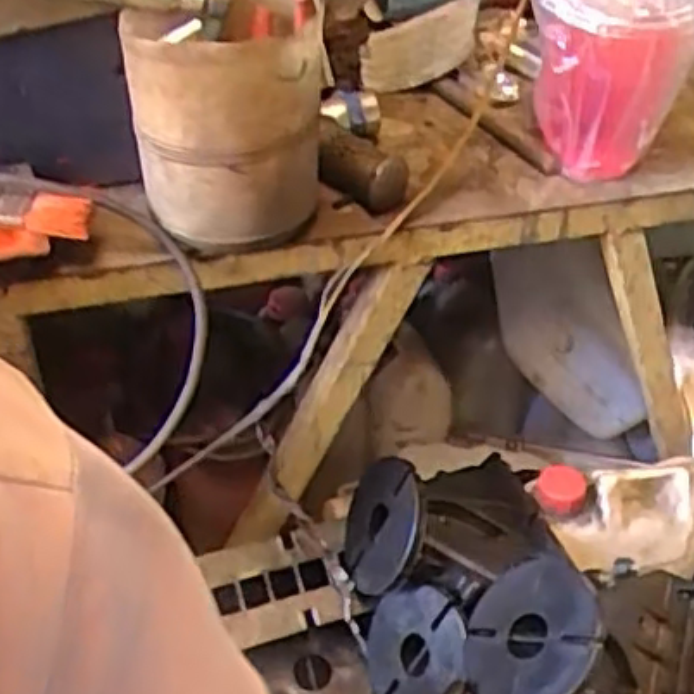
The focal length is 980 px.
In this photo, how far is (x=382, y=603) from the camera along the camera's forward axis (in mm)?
864

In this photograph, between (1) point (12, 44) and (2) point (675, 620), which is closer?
(1) point (12, 44)

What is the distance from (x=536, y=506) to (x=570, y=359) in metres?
0.154

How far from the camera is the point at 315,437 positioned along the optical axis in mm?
843

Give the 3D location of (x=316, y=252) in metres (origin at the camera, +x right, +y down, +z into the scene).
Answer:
(-0.023, -0.071, 0.740)

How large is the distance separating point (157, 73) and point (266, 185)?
102mm

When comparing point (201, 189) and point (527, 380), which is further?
point (527, 380)

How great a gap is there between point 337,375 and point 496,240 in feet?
0.576

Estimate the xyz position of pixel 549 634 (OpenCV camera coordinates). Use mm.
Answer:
(147, 208, 698)

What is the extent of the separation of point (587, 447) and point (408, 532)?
1.073ft

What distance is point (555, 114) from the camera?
2.590ft

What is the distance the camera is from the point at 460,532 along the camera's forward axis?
0.879 metres

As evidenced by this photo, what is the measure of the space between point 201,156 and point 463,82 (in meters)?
0.349

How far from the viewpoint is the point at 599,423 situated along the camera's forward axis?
3.433 feet

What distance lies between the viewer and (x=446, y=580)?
82.5cm

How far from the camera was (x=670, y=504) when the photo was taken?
36.20 inches

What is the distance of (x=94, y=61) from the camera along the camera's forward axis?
705mm

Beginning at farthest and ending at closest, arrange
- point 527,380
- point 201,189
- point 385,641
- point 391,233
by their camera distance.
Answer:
point 527,380
point 385,641
point 391,233
point 201,189

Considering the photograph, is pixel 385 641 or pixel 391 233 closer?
pixel 391 233

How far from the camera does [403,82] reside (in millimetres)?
922

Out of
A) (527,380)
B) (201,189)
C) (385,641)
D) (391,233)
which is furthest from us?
(527,380)

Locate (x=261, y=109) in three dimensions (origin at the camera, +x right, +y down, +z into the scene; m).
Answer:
(-0.053, -0.148, 0.616)

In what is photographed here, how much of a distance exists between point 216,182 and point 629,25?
321 millimetres
